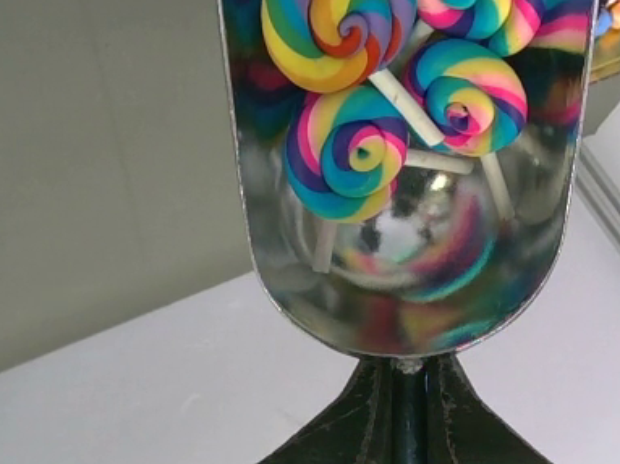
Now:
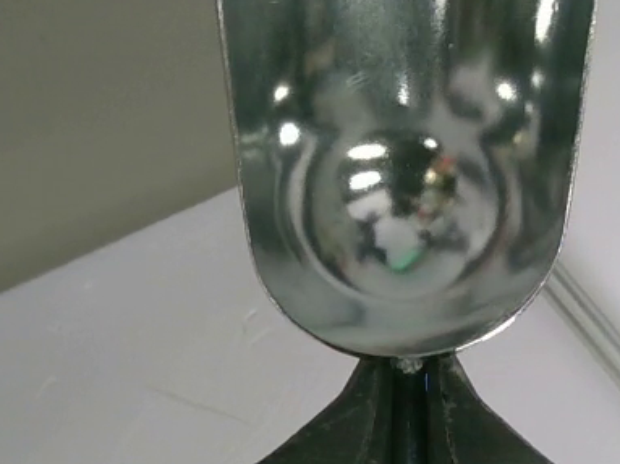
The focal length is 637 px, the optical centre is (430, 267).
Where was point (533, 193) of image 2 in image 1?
moved
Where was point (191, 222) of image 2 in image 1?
hidden
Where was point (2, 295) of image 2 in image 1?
[159, 311]
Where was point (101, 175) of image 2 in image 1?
hidden
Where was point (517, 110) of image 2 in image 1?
moved
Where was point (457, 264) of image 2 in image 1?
moved
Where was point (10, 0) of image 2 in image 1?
[211, 44]
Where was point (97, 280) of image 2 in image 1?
[246, 303]
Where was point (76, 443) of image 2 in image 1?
out of view
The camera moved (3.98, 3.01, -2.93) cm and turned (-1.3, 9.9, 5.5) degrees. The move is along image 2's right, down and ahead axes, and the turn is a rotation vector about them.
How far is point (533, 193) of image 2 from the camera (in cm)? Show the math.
Same point in image 1: it moved, so can't triangulate
Depth by eye: about 12.0 cm
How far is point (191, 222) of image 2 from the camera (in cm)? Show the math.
Same point in image 1: hidden, so can't triangulate
Depth by eye: about 63.9 cm
